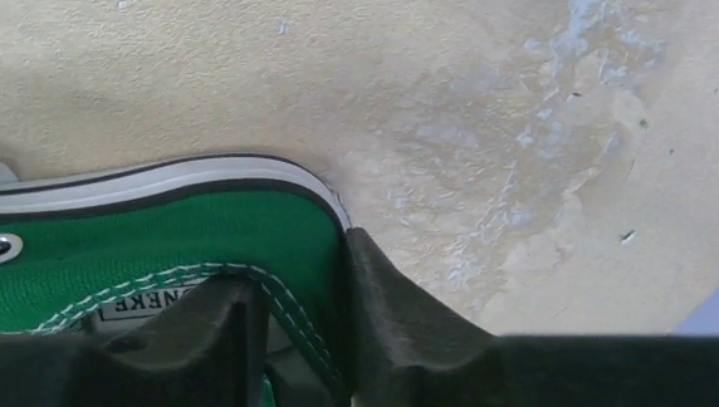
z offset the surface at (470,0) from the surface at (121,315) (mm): 30
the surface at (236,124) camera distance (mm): 152
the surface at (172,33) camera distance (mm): 133
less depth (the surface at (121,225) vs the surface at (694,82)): surface at (121,225)
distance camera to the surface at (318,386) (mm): 132
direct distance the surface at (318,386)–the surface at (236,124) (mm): 73
